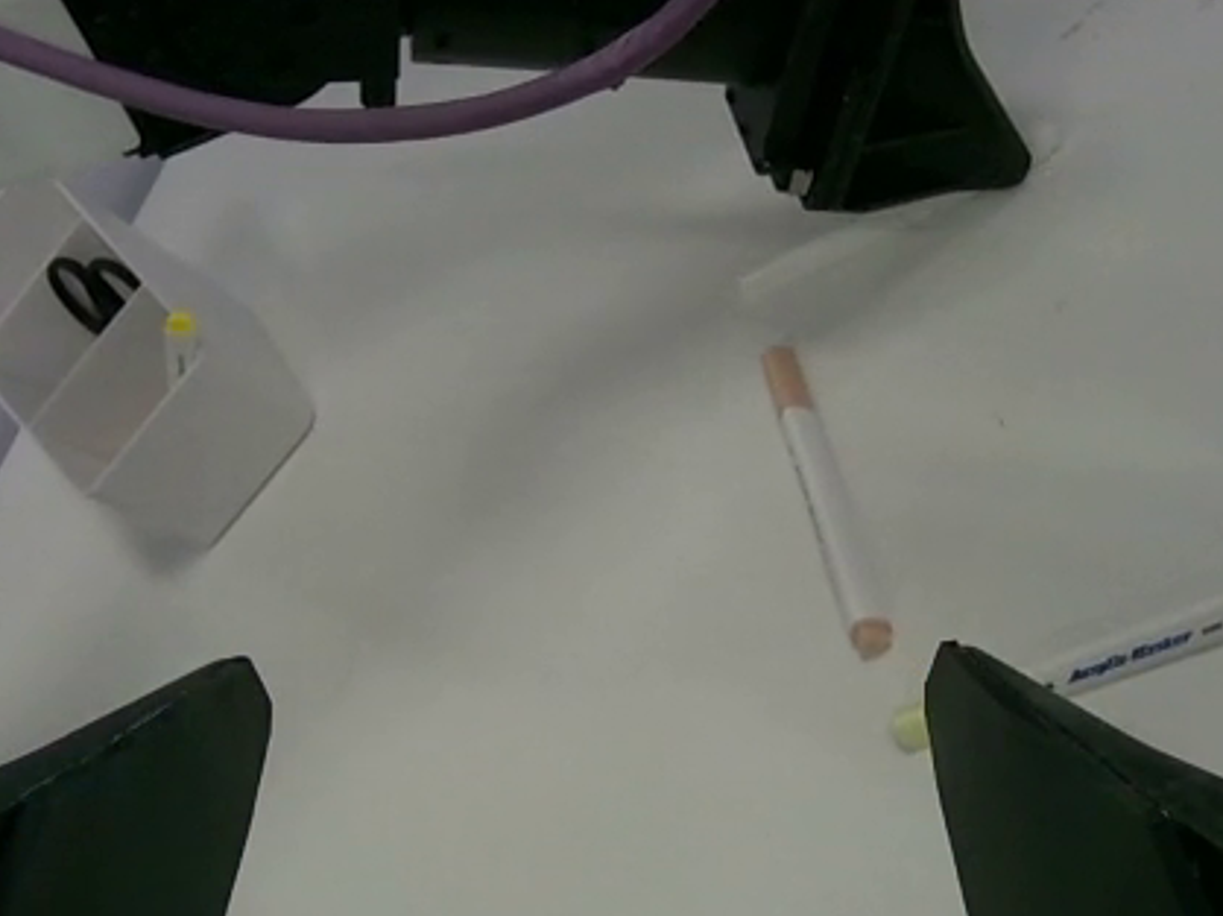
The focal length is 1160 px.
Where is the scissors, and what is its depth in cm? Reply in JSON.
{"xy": [92, 291], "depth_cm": 56.5}
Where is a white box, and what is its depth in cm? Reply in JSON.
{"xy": [177, 458], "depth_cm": 53.0}
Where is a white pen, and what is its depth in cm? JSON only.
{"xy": [826, 496], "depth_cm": 37.6}
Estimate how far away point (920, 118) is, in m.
0.35
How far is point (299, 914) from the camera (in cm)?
44.2
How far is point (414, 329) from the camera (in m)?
0.55
